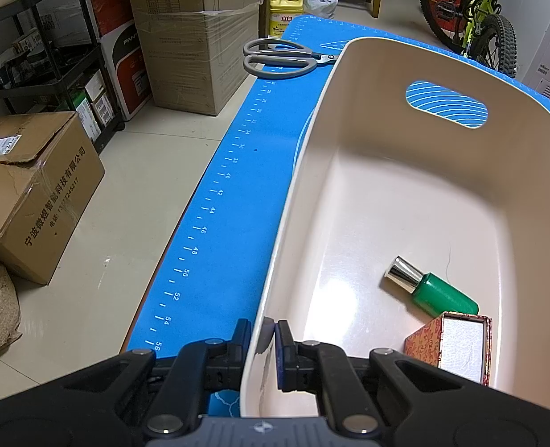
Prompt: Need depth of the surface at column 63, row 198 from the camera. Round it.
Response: 0.73 metres

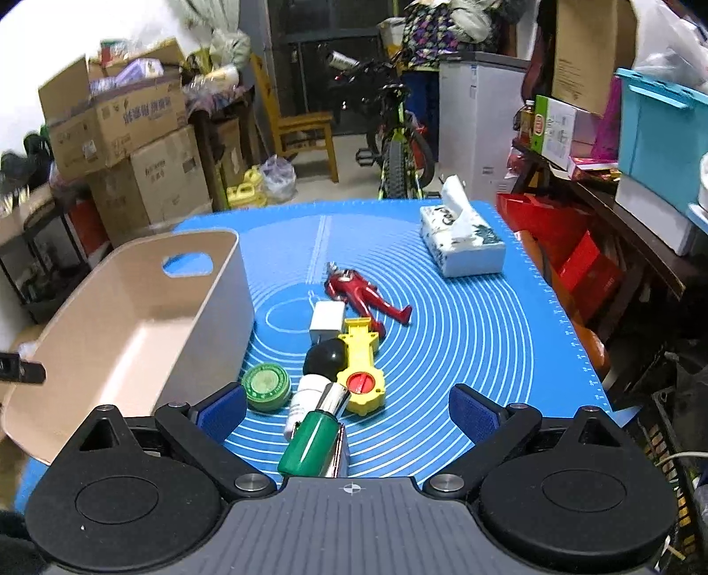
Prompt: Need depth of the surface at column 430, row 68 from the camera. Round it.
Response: 1.57 metres

